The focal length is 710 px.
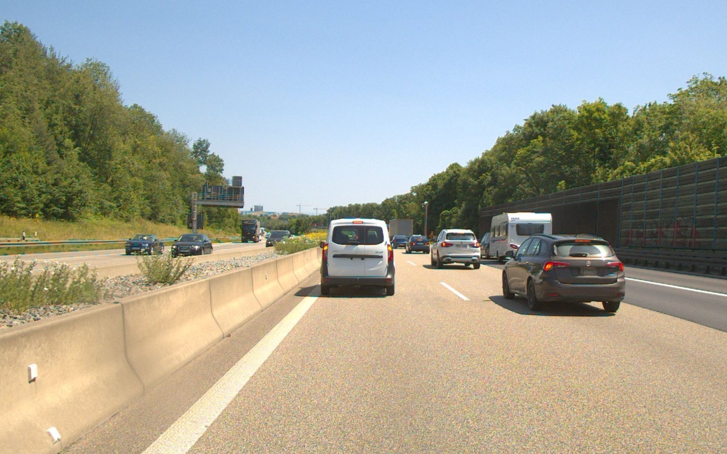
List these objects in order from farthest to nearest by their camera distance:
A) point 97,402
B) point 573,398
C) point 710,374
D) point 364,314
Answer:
point 364,314 → point 710,374 → point 573,398 → point 97,402

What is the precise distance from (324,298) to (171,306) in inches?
307

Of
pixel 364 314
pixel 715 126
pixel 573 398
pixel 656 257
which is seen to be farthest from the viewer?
pixel 715 126

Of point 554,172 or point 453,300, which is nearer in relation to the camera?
point 453,300

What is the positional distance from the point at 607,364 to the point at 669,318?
16.7 ft

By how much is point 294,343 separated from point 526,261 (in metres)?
7.11

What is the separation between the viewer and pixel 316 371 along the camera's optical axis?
766 centimetres

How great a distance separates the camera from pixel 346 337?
10.1m

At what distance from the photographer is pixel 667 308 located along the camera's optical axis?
14170 millimetres

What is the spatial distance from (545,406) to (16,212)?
63.0m

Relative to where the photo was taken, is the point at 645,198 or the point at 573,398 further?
the point at 645,198

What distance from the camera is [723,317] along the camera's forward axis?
41.4ft

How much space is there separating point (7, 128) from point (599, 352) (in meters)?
67.8

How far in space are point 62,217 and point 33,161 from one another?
9.51 meters

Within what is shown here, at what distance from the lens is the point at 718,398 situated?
6.46 metres

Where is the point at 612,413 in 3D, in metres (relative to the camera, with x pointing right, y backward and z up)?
(2.07, -5.84, -1.48)

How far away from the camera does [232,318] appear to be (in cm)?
1076

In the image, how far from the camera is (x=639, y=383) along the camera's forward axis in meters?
7.17

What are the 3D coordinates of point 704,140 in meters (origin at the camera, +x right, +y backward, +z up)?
(21.88, -45.02, 5.33)

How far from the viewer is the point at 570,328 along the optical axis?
1117 cm

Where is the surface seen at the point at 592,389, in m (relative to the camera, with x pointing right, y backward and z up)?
(2.21, -6.78, -1.49)

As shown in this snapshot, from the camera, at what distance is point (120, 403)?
594 centimetres

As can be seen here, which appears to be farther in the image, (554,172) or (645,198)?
(554,172)
